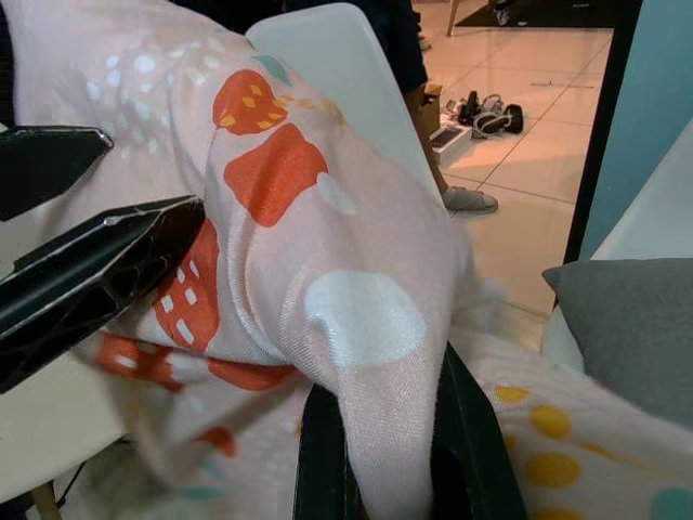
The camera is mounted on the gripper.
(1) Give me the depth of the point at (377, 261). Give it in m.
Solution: 0.073 meters.
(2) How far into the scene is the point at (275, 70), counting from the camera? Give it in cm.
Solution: 13.4 centimeters.
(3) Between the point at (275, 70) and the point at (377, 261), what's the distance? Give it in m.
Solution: 0.087 meters.
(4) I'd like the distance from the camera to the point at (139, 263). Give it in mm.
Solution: 112 millimeters.
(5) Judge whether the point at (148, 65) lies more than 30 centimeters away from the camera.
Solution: Nope.
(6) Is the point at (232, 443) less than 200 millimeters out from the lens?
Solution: Yep.
